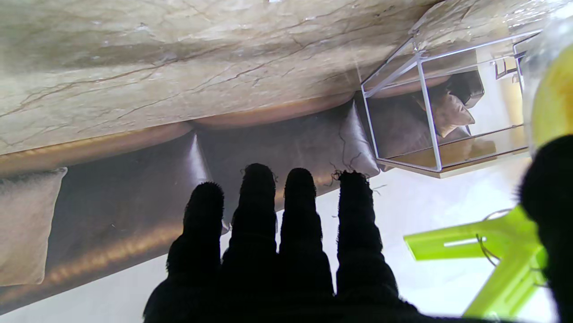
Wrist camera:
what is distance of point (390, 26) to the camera 25.8 centimetres
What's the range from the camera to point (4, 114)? 23.0 centimetres
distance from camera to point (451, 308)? 69.0 centimetres
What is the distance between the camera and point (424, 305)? 66.1 centimetres
